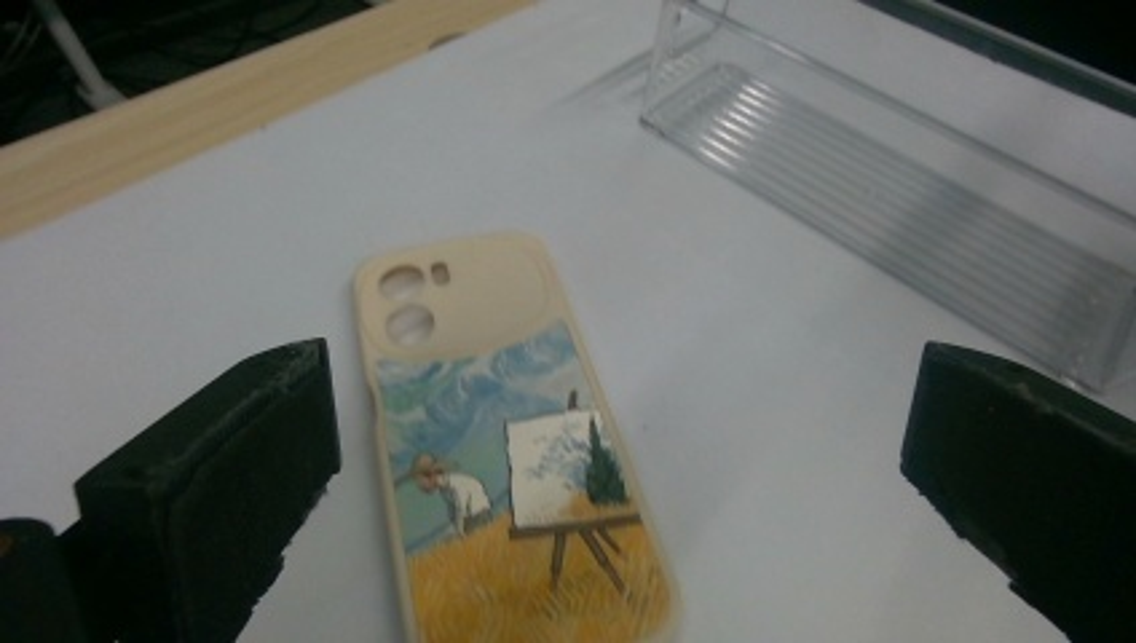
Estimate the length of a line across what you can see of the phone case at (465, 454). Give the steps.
Physical size ≈ 7.9 cm
Endpoints: (382, 468), (615, 431)
Size in pixels = sqrt((615 - 382)^2 + (468 - 431)^2) = 236 px
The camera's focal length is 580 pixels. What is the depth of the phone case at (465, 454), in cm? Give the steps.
Depth = focal length * physical size / size in pixels = 580 * 7.9 / 236 = 19.4 cm
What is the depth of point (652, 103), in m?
0.326
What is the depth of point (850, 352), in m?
0.246
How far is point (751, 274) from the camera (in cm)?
26.6
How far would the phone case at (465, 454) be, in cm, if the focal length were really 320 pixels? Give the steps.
Depth = focal length * physical size / size in pixels = 320 * 7.9 / 236 = 10.7 cm
